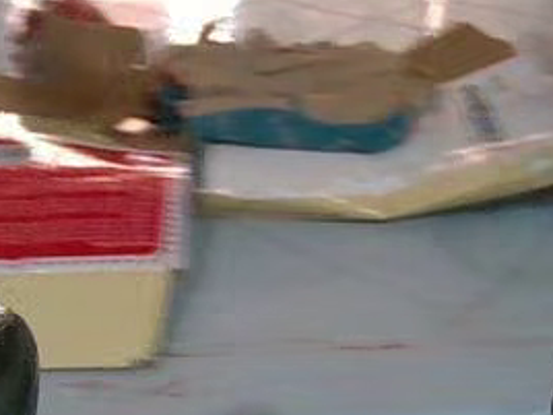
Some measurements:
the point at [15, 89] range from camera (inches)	16
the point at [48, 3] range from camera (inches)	19
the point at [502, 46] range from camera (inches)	17
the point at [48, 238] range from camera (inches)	10
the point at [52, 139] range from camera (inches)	13
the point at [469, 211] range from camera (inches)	13
